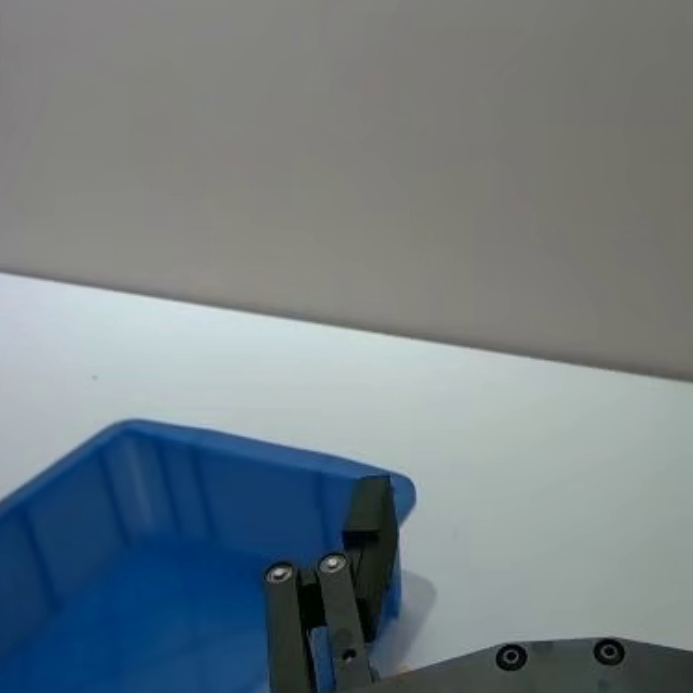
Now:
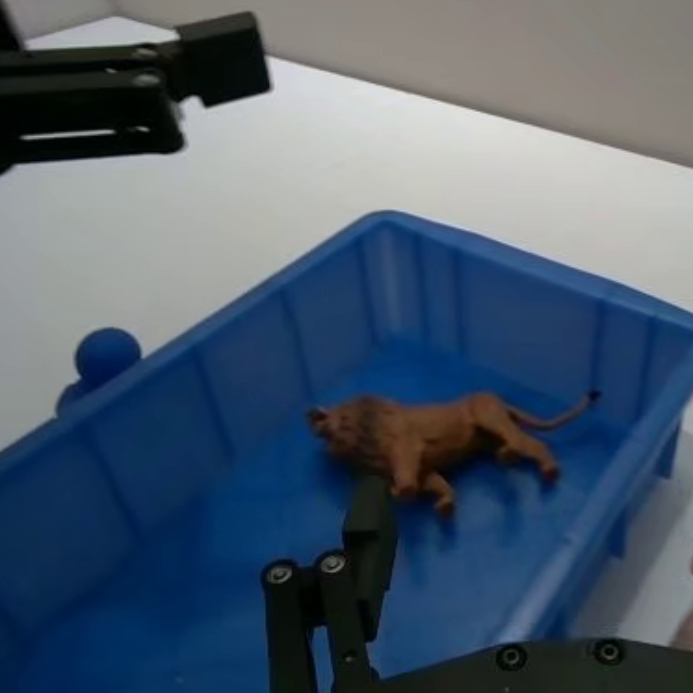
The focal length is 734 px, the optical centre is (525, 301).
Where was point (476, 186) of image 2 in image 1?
[237, 379]
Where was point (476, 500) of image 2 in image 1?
[222, 673]
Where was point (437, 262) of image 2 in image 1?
[178, 460]
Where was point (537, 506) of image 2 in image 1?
hidden
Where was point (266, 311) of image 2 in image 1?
[2, 529]
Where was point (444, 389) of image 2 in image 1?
[196, 574]
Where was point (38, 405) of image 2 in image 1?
out of view
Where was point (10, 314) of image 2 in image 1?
out of view
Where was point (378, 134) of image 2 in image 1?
[142, 341]
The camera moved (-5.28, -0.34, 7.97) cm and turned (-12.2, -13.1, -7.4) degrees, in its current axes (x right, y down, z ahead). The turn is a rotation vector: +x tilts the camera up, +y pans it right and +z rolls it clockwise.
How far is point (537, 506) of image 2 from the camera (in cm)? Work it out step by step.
Same point in image 1: hidden, so can't triangulate
Depth by eye ~ 30.9 cm
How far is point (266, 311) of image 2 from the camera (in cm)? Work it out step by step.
Same point in image 1: (2, 529)
Lens distortion: too large to triangulate
Depth by eye ~ 30.4 cm
